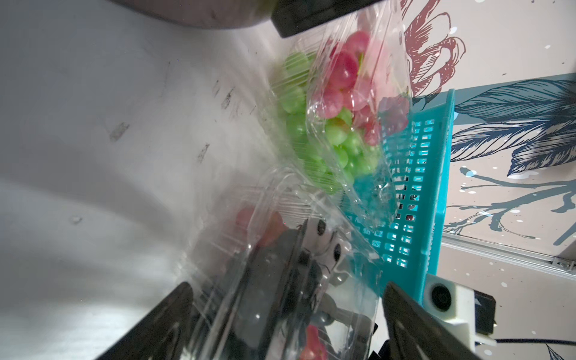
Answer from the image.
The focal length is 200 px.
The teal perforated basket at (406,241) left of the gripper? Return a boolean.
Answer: False
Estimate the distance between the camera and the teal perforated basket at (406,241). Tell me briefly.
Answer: 187 mm from the camera.
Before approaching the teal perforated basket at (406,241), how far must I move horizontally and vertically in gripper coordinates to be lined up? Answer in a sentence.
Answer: You'd move 111 mm right and 48 mm down.
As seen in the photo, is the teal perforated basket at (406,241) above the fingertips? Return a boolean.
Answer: True.
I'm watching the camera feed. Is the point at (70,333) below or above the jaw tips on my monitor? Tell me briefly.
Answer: In the image, the point at (70,333) is below the jaw tips.
